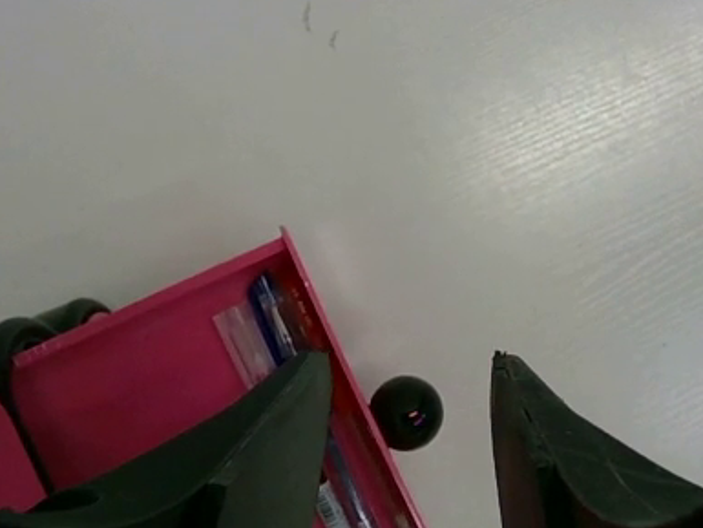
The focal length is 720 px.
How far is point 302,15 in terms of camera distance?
355mm

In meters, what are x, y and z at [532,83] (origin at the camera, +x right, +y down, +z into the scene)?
(0.090, -0.090, 0.351)

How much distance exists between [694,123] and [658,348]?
0.384ft

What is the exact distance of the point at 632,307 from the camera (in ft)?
1.17

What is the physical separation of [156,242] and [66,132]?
6.7cm

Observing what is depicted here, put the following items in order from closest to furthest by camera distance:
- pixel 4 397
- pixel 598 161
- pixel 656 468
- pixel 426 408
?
pixel 656 468 → pixel 4 397 → pixel 426 408 → pixel 598 161

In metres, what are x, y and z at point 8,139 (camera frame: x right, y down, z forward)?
(-0.164, -0.060, 0.366)

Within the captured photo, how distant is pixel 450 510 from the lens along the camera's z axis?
0.37 meters

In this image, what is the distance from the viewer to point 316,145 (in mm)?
359

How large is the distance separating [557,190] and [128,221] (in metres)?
0.21

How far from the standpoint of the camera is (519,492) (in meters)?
0.09

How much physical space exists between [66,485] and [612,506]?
27.4 centimetres

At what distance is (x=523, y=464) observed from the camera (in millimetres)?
86

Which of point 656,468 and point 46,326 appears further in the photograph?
point 46,326

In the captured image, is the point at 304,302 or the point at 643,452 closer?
the point at 304,302

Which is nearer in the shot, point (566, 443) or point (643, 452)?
point (566, 443)

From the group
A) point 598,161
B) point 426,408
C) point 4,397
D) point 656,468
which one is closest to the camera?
point 656,468

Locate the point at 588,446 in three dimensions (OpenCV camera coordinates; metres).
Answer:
(0.031, 0.024, 0.089)

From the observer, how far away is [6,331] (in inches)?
10.65

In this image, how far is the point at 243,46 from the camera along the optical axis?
0.36m

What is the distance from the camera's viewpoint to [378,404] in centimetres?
28.5

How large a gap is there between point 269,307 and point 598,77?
0.654 feet

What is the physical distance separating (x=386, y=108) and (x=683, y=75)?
0.15 metres
